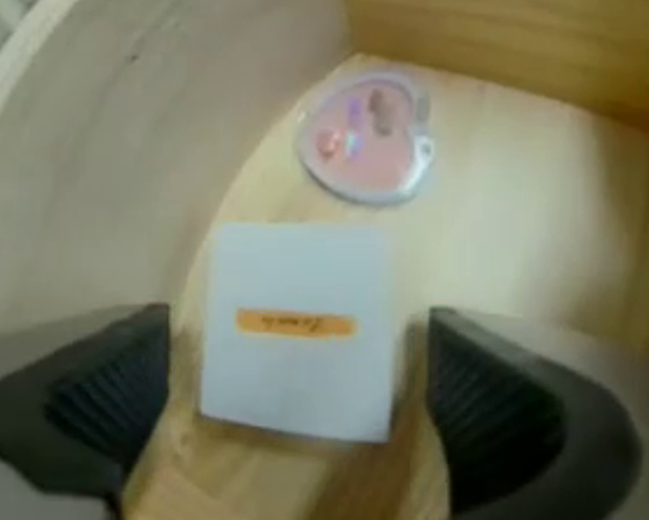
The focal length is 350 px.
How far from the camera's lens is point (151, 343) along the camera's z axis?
0.283ft

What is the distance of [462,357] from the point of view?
0.261 ft

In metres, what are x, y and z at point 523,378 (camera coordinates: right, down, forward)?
(0.033, 0.022, 0.059)

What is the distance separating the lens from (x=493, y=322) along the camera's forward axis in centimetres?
8.0

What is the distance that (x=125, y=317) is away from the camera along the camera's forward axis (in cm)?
8.4

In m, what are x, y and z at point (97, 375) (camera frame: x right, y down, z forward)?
(-0.043, 0.025, 0.064)

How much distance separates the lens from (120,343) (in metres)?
0.074

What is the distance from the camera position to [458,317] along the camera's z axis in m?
0.085

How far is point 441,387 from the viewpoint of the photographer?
90mm

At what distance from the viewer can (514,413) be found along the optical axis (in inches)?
2.43

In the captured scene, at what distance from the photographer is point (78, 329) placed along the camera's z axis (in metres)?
0.073
